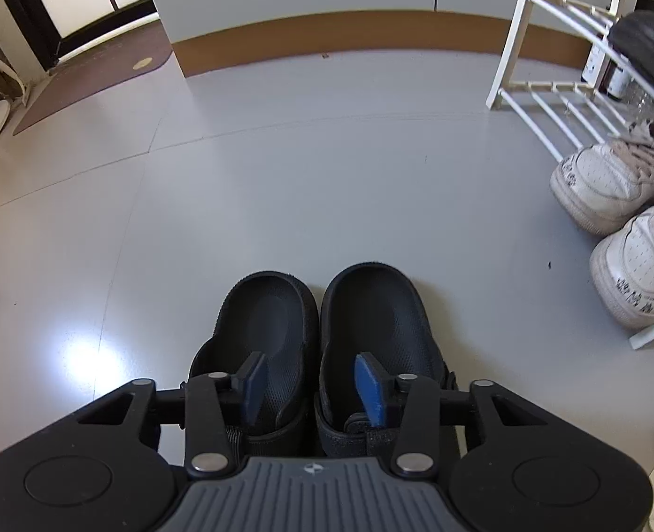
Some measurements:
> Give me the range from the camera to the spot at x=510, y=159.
Depth: 41.8 centimeters.
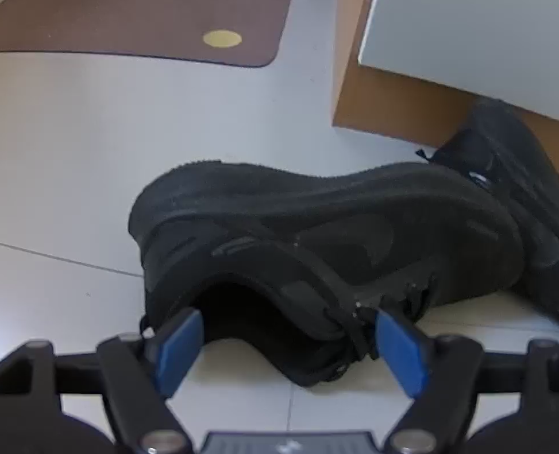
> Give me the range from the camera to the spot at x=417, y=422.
Depth: 6.4 centimeters.
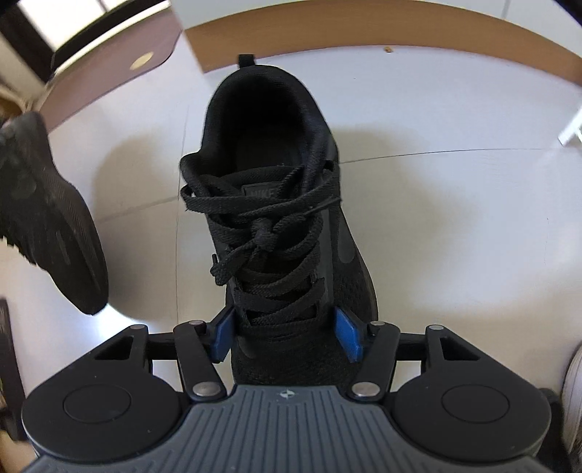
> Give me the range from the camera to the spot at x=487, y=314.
Depth: 19.5 centimeters.
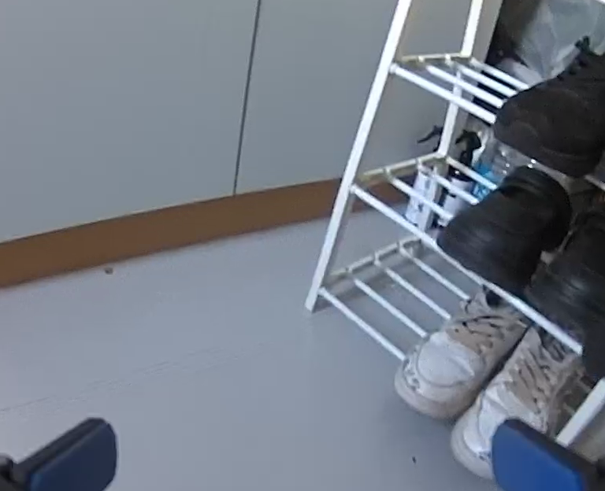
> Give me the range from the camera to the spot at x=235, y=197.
Depth: 92.4 centimeters.
